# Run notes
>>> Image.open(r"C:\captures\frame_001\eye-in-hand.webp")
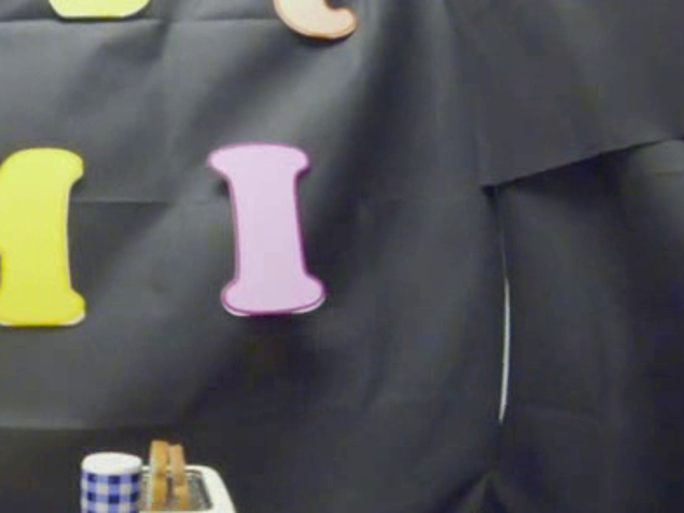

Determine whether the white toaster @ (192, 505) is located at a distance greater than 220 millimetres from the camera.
yes
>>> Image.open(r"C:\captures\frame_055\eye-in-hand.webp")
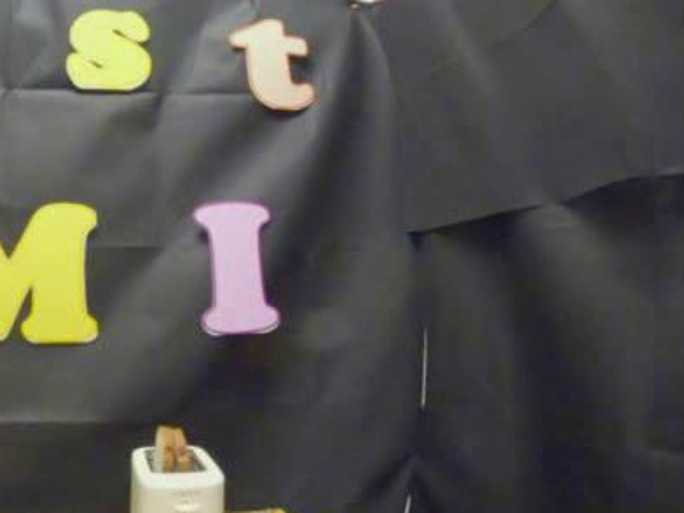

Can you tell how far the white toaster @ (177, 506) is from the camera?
652 millimetres
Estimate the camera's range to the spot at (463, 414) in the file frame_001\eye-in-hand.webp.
907 millimetres
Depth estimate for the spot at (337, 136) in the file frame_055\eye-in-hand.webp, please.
1260 millimetres
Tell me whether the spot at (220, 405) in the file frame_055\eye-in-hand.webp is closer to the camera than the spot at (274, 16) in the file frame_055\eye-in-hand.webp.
yes
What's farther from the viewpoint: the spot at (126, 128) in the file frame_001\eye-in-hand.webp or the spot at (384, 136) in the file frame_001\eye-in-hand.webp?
the spot at (384, 136) in the file frame_001\eye-in-hand.webp
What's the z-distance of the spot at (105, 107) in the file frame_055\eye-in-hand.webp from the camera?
1033 millimetres
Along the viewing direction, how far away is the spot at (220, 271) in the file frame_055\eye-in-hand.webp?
1074 millimetres
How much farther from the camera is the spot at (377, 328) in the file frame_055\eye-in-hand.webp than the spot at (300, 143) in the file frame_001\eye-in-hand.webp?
327 millimetres
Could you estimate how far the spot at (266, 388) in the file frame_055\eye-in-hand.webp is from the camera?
1083 millimetres
